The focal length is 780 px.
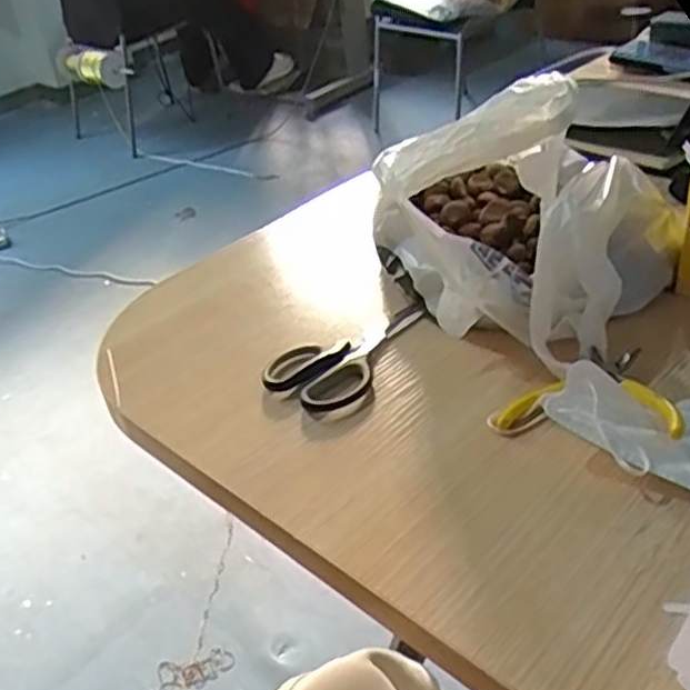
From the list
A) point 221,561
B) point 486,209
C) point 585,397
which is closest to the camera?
point 585,397

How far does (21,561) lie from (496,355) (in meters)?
1.237

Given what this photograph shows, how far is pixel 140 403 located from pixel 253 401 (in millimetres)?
88

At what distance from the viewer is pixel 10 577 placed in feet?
4.744

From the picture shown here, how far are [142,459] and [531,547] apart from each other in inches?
52.87

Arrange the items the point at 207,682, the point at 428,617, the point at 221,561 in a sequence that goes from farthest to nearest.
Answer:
the point at 221,561 → the point at 207,682 → the point at 428,617

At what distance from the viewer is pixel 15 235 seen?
2595 mm

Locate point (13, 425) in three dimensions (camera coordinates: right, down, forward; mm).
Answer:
(-788, 190, 1833)

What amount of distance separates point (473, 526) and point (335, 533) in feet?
0.260

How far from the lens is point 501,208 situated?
650mm

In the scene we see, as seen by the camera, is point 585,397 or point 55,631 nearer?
point 585,397

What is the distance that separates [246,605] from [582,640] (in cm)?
100.4

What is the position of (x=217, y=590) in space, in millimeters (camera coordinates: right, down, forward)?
(-222, 426, 1333)

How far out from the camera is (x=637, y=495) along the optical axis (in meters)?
0.444

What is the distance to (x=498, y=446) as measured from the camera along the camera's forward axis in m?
0.491

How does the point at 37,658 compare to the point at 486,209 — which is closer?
the point at 486,209

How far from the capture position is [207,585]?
135.5cm

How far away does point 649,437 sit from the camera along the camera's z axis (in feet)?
1.498

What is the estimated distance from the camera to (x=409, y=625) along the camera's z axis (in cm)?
39.9

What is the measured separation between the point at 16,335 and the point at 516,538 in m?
1.989

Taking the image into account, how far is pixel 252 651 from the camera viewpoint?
4.011 feet

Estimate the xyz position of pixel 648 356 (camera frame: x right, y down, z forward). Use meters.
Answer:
(0.210, 0.008, 0.539)

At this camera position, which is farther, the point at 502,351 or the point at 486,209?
the point at 486,209
